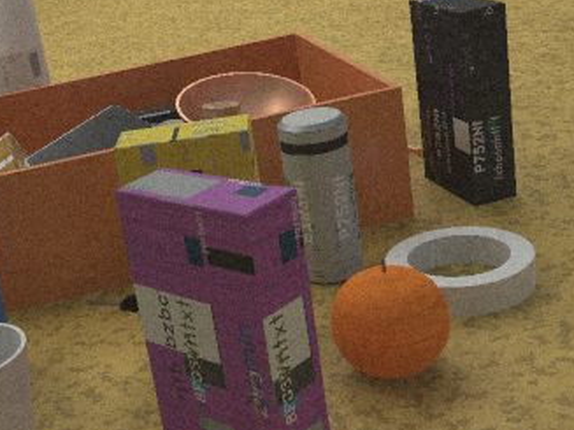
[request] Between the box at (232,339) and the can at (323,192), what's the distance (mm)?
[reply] The box at (232,339) and the can at (323,192) are 290 mm apart.
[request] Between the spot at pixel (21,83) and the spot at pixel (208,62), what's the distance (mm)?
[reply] The spot at pixel (21,83) and the spot at pixel (208,62) are 206 mm apart.
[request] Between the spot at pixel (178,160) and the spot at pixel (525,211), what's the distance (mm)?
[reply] The spot at pixel (178,160) and the spot at pixel (525,211) are 360 mm apart.
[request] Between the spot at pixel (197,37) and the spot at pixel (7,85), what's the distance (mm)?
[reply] The spot at pixel (197,37) and the spot at pixel (7,85) are 741 mm apart.
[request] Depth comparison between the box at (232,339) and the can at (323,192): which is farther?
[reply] Of the two, the box at (232,339) and the can at (323,192), the farther is the can.
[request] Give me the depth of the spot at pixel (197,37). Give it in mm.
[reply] Looking through the camera, the spot at pixel (197,37) is about 1851 mm away.
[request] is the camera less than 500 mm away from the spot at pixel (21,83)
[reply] no
